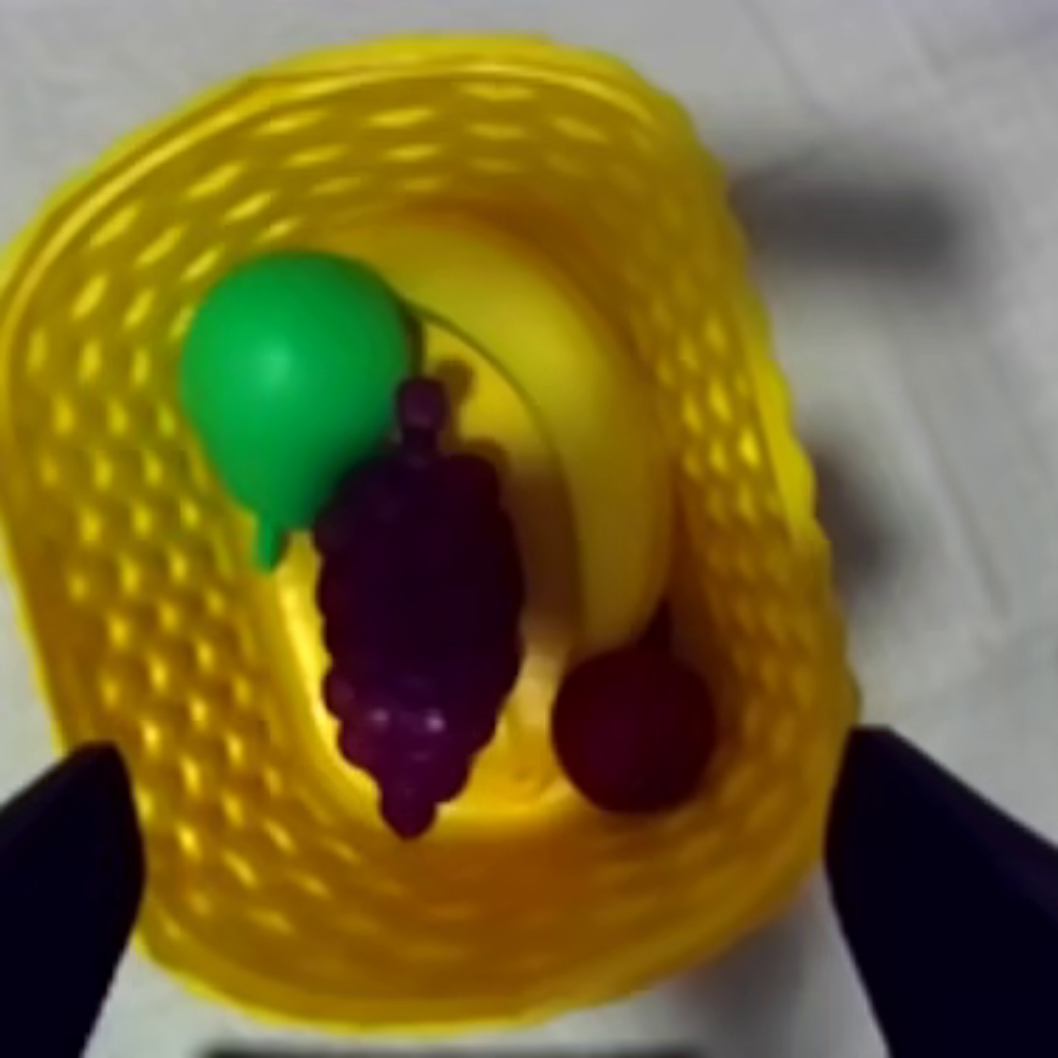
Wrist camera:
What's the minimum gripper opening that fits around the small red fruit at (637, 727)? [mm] Around 44 mm across.
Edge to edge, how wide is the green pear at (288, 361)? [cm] Somewhere near 6.6 cm.
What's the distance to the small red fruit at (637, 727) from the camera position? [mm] Somewhere near 283 mm.
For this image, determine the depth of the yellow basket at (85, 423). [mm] Roughly 258 mm from the viewpoint.
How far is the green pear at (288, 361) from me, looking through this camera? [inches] Roughly 10.6 in.
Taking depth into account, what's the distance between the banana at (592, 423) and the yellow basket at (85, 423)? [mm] They're about 130 mm apart.
